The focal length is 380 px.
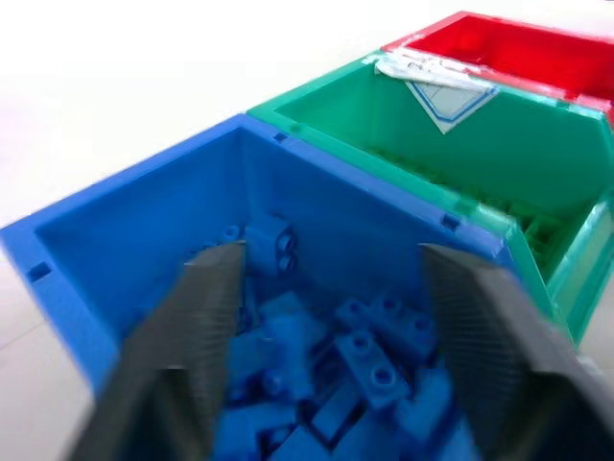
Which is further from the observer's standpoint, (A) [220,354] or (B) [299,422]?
(B) [299,422]

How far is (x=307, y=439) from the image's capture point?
13.8 cm

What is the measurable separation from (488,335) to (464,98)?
228 millimetres

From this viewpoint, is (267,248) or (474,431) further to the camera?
(267,248)

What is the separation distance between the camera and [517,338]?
0.198 feet

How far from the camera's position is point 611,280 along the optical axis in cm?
25.2

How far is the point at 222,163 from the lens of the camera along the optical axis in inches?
7.87

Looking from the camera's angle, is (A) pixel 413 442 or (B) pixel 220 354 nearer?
(B) pixel 220 354

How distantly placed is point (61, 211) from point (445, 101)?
0.783 ft

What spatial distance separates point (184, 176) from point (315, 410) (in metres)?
0.123

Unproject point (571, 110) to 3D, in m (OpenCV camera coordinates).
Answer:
(0.152, -0.070, 0.215)

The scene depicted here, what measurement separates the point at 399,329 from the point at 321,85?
0.155m

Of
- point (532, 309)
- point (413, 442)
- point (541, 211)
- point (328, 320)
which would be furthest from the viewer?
point (541, 211)

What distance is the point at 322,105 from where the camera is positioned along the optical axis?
24.5cm

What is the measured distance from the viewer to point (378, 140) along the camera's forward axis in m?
0.320

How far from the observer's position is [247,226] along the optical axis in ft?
0.701

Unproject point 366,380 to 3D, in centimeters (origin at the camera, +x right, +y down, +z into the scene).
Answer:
(2.3, 5.8, 14.7)

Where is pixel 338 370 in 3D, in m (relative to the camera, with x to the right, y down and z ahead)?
(0.014, 0.059, 0.162)

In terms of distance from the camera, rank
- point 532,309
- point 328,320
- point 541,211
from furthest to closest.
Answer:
point 541,211
point 328,320
point 532,309

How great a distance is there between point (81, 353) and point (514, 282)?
0.110m

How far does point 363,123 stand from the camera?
0.987 ft

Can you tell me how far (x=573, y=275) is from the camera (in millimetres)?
169

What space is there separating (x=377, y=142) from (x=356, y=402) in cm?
22.8
